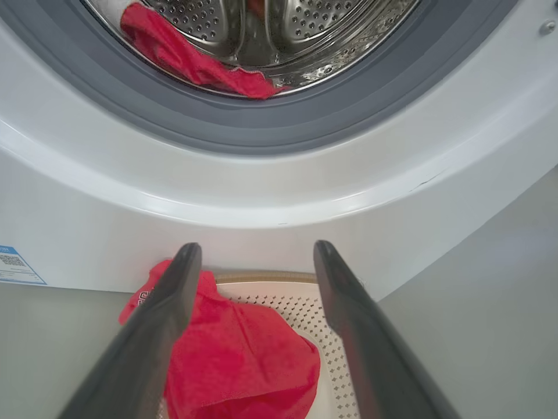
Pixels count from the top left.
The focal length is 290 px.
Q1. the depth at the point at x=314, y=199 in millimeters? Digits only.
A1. 299

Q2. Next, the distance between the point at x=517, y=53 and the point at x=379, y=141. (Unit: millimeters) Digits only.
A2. 105

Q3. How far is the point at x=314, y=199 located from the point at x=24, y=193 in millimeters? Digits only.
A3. 287

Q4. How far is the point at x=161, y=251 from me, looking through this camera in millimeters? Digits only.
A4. 342

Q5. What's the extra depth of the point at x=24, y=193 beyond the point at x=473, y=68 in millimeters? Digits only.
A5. 48

